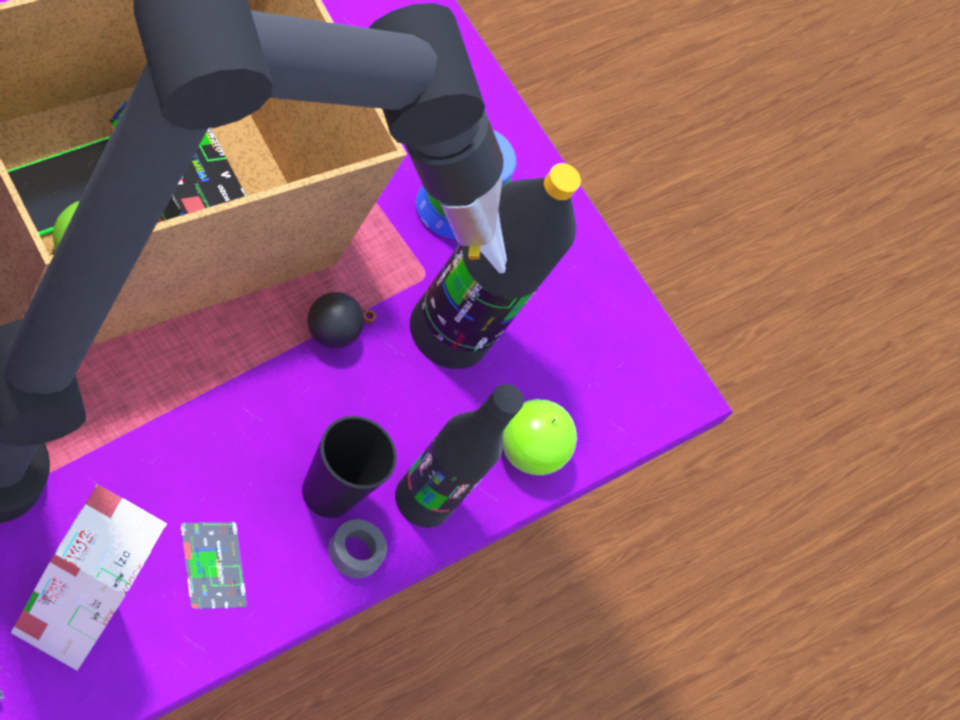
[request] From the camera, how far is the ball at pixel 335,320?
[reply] Close to 2.42 m.
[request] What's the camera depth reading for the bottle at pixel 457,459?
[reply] Around 2.29 m.
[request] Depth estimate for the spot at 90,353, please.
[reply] 2.36 m or so.
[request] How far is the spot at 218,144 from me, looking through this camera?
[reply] 2.48 m, roughly.
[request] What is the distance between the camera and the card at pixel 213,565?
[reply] 2.31 m from the camera.
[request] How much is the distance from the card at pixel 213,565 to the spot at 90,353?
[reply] ~0.24 m
